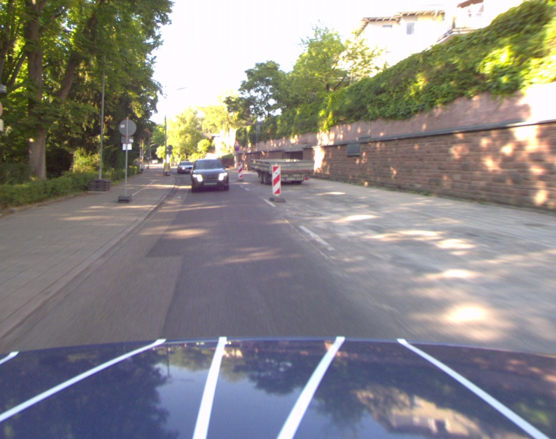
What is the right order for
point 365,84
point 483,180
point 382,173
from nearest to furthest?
point 483,180
point 382,173
point 365,84

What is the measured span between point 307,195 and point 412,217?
5.88 metres

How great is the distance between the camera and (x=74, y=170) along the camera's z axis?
59.9ft

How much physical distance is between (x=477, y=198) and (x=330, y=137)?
13503mm

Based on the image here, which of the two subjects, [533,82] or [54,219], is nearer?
[54,219]

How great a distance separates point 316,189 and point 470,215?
837 centimetres

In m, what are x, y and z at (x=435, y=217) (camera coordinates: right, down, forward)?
(4.01, -0.13, 9.99)

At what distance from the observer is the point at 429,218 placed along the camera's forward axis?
9958 millimetres

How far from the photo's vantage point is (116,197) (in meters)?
13.7

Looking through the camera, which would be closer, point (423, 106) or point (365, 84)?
point (423, 106)

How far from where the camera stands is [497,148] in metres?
11.0

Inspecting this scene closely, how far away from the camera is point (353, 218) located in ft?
32.1

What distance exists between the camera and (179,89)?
3122cm

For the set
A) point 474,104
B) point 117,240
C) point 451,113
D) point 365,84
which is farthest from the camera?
point 365,84

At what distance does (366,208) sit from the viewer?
1156 centimetres

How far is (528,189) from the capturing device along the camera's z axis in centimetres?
1020

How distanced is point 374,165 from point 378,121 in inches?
97.3

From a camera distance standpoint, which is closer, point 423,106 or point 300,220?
point 300,220

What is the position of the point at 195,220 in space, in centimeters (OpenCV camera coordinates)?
(-232, 2, 946)

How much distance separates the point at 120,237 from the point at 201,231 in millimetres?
1812

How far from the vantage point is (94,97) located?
16.1m

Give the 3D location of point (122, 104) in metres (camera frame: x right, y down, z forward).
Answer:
(-8.74, -6.37, 17.70)

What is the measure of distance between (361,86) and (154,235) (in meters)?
16.8
